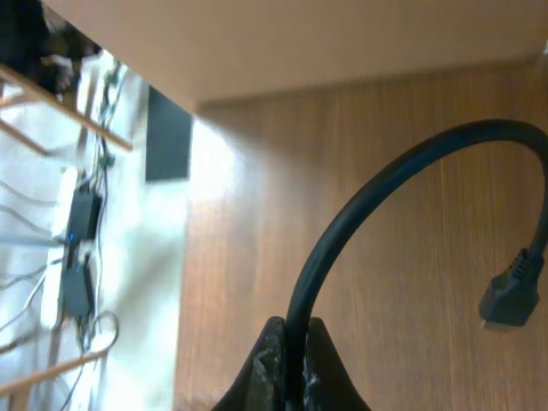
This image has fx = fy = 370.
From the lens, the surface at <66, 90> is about 1.36 metres away.
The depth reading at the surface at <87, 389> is 1.36 metres.
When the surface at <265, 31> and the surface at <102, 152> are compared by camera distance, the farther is the surface at <102, 152>.
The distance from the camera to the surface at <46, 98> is 1.27 metres.
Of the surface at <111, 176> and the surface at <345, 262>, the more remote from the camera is the surface at <111, 176>.
